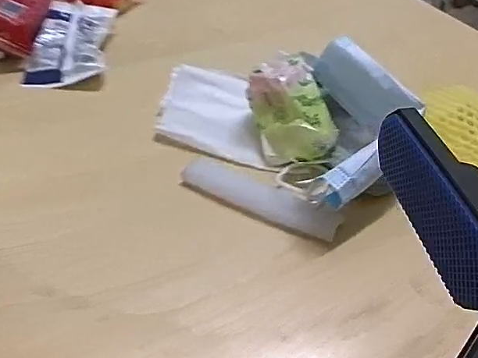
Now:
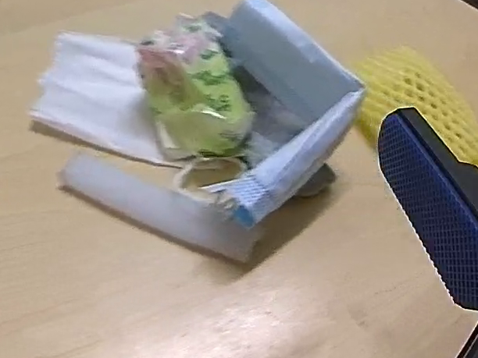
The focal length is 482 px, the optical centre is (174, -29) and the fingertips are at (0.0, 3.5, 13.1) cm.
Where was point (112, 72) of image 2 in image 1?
[221, 97]
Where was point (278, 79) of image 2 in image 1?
[357, 104]
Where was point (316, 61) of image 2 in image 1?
[389, 88]
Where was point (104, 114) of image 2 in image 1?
[216, 129]
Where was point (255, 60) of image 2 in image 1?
[340, 89]
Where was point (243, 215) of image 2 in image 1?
[331, 199]
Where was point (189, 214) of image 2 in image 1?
[287, 204]
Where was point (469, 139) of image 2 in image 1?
out of view
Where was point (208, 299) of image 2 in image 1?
[300, 268]
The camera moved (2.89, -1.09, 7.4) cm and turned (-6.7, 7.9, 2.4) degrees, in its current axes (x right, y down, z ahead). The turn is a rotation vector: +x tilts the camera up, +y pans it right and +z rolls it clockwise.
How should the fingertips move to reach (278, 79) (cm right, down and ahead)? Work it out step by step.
In image 1: (357, 104)
Lens distortion: too large to triangulate
Depth ≈ 26.5 cm
Right of the camera ≈ 5.9 cm
Down from the camera ≈ 6.2 cm
Offset = (right, down, depth) − fingertips = (5.9, 6.2, 26.5) − (0.0, 3.5, 13.1) = (5.9, 2.7, 13.4) cm
Between the fingers? no
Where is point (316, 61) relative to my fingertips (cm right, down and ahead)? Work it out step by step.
In image 1: (389, 88)
Lens distortion: too large to triangulate
Depth ≈ 24.3 cm
Right of the camera ≈ 7.5 cm
Down from the camera ≈ 4.7 cm
Offset = (right, down, depth) − fingertips = (7.5, 4.7, 24.3) − (0.0, 3.5, 13.1) = (7.5, 1.2, 11.2) cm
Between the fingers? no
